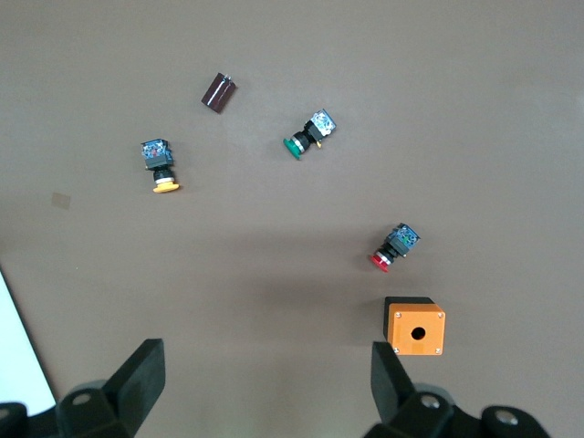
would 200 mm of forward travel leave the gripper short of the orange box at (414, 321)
yes

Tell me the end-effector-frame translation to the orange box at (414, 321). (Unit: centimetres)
20 cm to the right, 14 cm down and 35 cm forward

